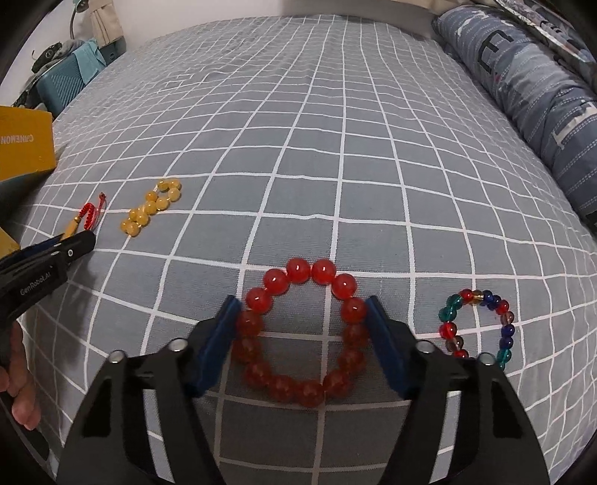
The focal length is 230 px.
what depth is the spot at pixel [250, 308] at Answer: 11.2cm
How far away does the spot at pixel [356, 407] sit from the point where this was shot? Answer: 8.8cm
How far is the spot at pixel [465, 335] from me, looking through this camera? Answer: 10.5cm
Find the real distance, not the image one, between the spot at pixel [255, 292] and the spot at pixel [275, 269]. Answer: 1.7cm
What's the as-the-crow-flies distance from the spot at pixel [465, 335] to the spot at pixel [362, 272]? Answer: 7.8cm
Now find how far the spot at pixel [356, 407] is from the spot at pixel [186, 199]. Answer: 17.2cm
